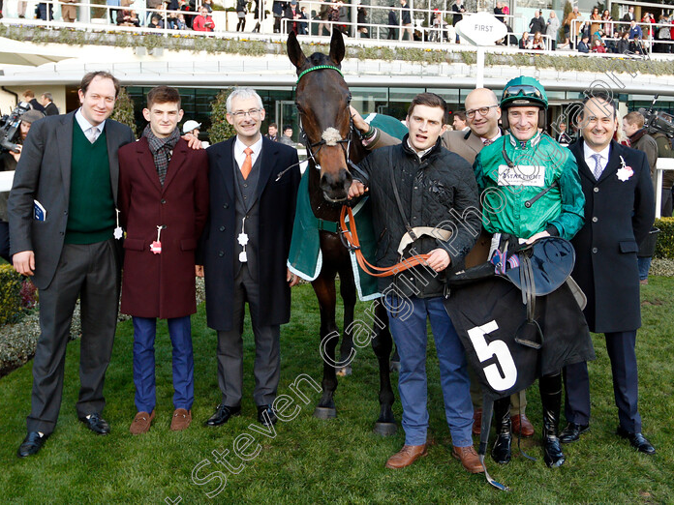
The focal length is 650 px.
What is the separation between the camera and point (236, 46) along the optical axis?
2005 centimetres

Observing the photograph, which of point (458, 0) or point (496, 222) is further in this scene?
point (458, 0)

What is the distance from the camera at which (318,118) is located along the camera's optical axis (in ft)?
11.0

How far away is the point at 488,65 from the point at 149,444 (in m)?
20.8

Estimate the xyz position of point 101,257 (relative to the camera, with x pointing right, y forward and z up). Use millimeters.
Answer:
(-1393, 3849, -31)

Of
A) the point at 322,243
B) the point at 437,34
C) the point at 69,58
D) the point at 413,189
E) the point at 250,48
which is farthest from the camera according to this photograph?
the point at 437,34

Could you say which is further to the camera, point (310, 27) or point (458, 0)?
point (458, 0)

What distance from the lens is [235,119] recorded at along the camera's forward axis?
385 centimetres

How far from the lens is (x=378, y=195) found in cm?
346

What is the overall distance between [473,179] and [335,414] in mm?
1831

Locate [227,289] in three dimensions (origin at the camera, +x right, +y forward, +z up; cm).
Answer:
(-67, 398, -23)

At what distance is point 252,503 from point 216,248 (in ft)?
4.96

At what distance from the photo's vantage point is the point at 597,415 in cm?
419

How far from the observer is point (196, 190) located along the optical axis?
13.0 ft

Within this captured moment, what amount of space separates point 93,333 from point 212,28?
1882cm

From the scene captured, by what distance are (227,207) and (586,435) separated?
2.54 meters

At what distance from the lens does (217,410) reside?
4150 mm

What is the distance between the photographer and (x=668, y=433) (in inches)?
154

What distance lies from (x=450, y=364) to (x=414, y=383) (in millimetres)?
226

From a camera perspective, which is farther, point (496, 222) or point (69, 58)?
point (69, 58)

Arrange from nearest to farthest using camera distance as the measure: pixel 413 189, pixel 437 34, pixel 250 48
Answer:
pixel 413 189, pixel 250 48, pixel 437 34

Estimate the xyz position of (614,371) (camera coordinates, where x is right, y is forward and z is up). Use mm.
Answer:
(1609, 3790, -694)

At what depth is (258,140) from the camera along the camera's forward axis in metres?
4.01
